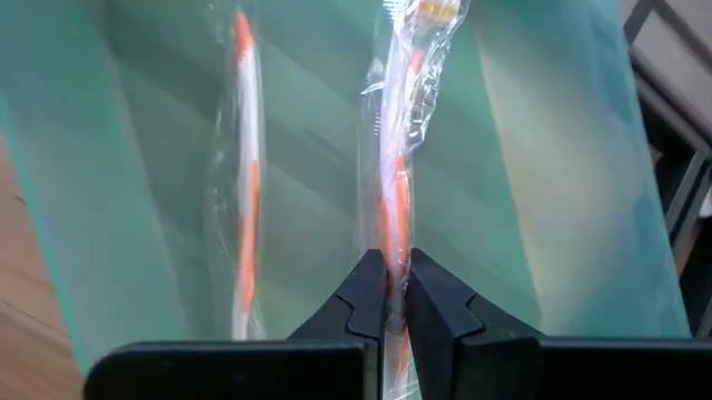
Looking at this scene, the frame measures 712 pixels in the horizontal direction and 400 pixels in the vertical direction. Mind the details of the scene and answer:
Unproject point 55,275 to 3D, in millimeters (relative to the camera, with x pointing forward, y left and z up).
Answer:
(133, 115, -28)

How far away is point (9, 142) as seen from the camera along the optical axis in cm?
13.0

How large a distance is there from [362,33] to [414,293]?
124mm

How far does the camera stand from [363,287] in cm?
7.7

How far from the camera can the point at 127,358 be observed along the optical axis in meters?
0.033

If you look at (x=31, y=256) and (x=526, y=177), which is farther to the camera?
(x=526, y=177)

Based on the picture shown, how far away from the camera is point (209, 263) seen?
147mm

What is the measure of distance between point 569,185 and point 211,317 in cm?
17.8

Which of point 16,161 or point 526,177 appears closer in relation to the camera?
point 16,161

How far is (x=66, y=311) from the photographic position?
13.3cm

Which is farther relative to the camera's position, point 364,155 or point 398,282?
point 364,155

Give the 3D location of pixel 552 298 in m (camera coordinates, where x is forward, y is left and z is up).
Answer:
(0.186, -0.098, -0.051)

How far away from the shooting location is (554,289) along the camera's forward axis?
0.609 ft

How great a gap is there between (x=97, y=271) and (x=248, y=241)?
0.056 m

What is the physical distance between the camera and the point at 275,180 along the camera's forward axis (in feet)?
0.506

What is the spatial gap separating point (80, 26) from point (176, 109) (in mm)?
45

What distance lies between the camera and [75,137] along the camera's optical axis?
0.444 ft
